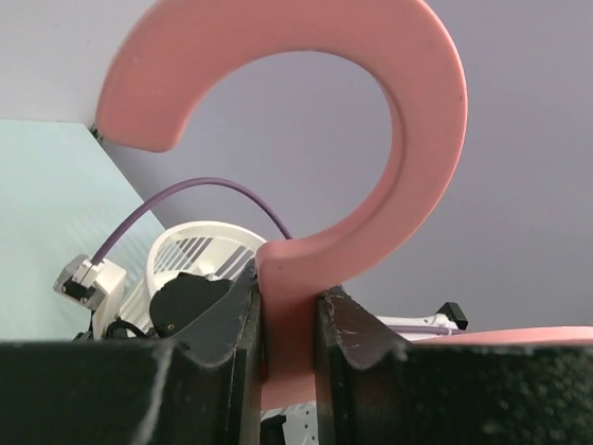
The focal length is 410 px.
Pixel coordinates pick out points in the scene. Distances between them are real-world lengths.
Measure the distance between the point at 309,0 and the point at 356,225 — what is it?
52 millimetres

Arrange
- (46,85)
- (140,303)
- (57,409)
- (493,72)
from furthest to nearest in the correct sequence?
(46,85), (493,72), (140,303), (57,409)

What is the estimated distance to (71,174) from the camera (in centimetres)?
84.5

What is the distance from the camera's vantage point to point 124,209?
35.23 inches

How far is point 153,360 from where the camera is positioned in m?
0.040

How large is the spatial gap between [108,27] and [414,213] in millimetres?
883

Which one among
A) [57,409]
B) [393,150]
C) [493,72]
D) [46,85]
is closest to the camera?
[57,409]

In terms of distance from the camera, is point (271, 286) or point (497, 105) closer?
point (271, 286)

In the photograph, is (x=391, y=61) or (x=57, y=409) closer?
(x=57, y=409)

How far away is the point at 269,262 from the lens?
0.347ft

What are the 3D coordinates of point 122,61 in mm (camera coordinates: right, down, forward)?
(-33, -30, 77)

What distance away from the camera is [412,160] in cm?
9.5

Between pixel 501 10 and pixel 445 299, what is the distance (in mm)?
516

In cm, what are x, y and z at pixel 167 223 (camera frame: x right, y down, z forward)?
(-31.6, 0.2, 101.5)

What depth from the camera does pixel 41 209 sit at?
2.416 feet

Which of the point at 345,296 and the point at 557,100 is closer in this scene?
the point at 345,296

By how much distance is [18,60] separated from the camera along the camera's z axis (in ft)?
2.380

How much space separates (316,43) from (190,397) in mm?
66

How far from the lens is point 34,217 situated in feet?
2.341

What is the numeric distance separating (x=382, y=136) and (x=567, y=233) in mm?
360

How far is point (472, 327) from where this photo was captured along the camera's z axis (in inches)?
31.01

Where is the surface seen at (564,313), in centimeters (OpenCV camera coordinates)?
(47.3, 16.0, 72.3)

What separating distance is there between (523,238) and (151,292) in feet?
2.052
